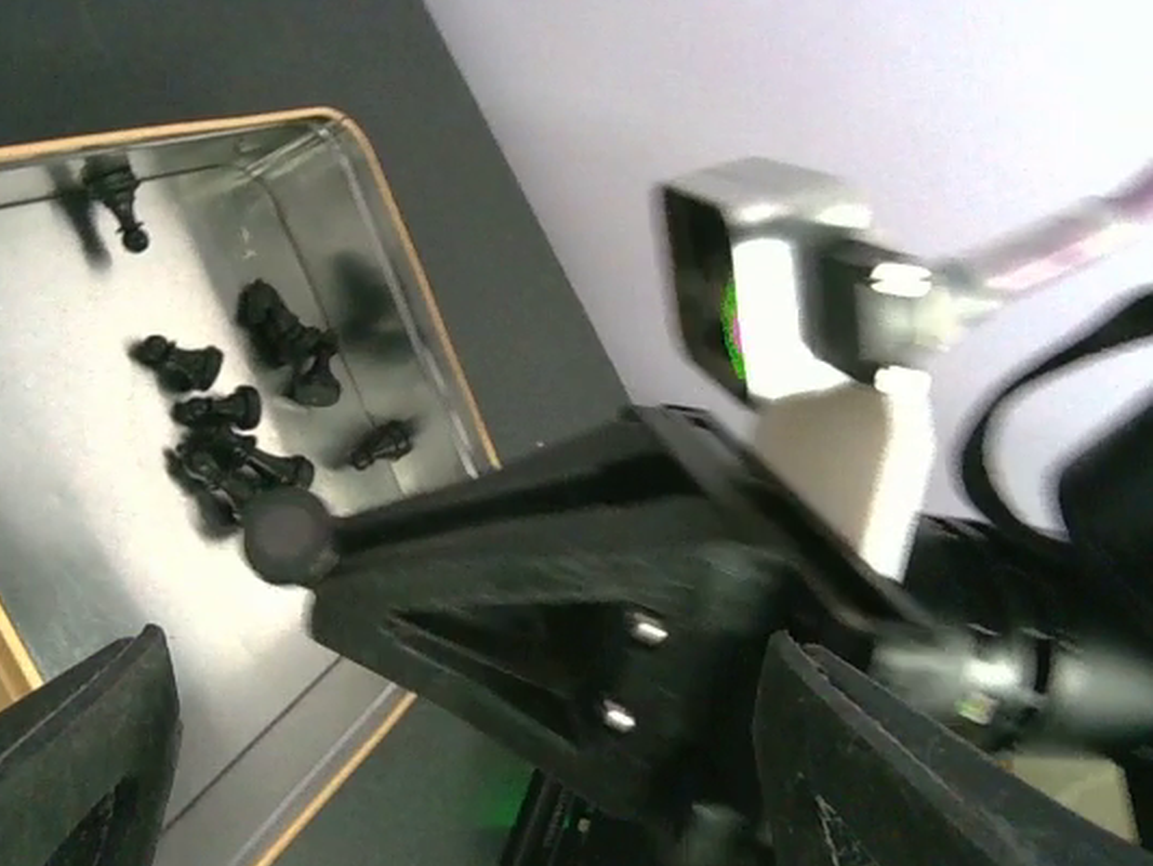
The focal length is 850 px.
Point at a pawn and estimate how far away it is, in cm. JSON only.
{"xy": [184, 366], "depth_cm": 27.5}
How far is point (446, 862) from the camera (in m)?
0.333
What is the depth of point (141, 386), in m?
0.269
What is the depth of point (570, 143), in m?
0.533
